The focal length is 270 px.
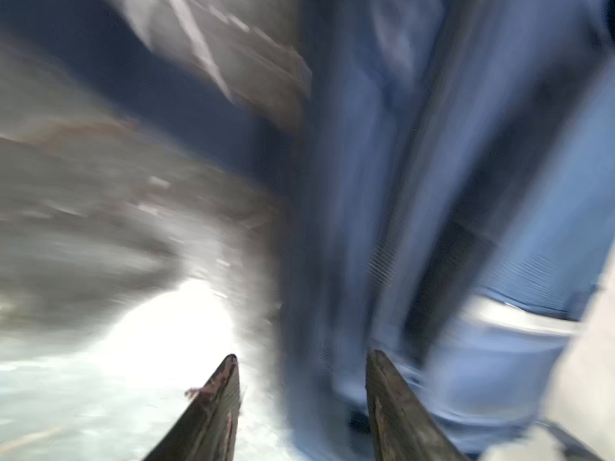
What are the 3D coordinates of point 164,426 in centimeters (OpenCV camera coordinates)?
(-6.4, 8.2, 12.2)

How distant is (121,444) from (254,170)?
0.391 ft

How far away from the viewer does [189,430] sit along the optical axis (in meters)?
0.064

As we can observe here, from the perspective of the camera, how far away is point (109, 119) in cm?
8.1

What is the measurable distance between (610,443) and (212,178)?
32.12 inches

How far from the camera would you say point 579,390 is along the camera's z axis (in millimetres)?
556

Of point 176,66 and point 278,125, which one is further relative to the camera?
point 278,125

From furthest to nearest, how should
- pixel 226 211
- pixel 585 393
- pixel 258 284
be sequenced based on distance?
pixel 585 393, pixel 258 284, pixel 226 211

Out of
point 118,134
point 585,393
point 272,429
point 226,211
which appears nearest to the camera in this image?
point 118,134

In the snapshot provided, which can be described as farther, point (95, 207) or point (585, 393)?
point (585, 393)

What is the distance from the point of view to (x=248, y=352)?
0.459 feet

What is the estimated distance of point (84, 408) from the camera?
10.0 cm

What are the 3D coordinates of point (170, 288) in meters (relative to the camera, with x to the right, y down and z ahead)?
(-0.054, 0.021, 0.107)

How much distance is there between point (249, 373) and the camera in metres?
0.145

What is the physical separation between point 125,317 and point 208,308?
31mm

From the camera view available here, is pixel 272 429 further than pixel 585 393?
No

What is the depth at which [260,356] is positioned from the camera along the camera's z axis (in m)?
0.146

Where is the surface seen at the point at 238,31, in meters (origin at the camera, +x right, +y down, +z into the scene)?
(-0.025, -0.067, 0.095)

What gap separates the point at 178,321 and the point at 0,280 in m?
0.054

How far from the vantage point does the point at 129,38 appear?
78 mm

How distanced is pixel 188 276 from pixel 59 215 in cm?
4.5

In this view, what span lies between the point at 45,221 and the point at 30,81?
0.117 ft

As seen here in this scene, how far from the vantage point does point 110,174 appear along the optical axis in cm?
8.5
